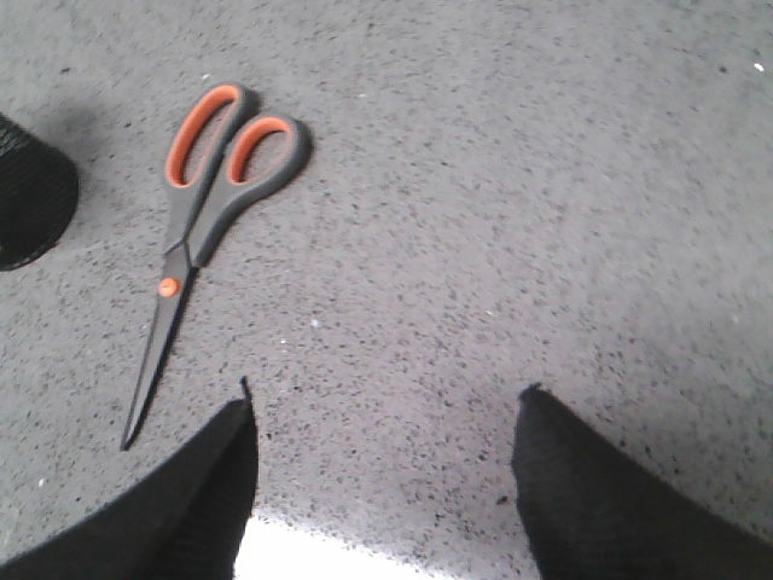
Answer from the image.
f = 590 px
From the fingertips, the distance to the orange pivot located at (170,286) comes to 22 centimetres.
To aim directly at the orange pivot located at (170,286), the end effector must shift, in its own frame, down.
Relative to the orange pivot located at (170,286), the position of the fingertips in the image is lower.
